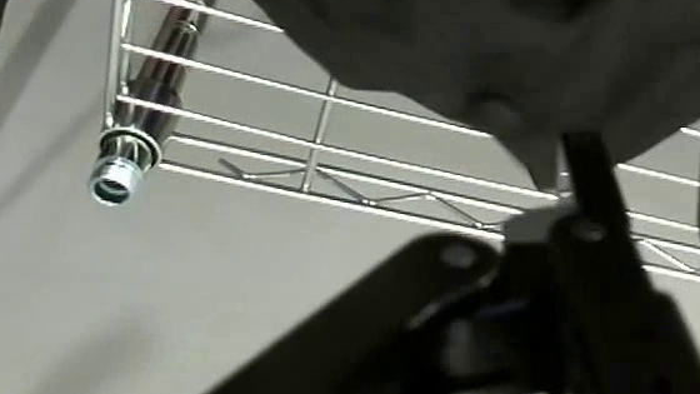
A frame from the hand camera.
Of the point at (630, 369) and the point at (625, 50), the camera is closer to the point at (630, 369).
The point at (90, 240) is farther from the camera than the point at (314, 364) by 726 millimeters.
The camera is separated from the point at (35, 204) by 855 millimeters.
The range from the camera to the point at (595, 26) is 298 millimeters.
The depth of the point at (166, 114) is 447 millimeters.
